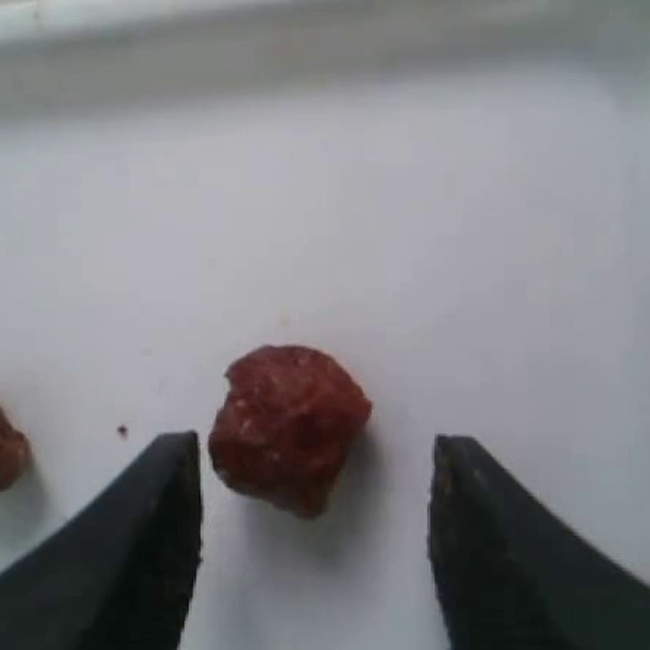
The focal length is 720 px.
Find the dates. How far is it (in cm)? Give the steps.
Position in the image: (286, 426)
Endpoints: (257, 498), (316, 350)
Size in pixels = sqrt((316 - 257)^2 + (498 - 350)^2) = 159 px
Actual size: about 2.7 cm
Distance from the camera = focal length * actual size / size in pixels = 720 * 2.7 / 159 = 12.2 cm
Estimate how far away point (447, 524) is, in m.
0.111
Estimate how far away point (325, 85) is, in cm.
12.7
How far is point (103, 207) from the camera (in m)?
0.140
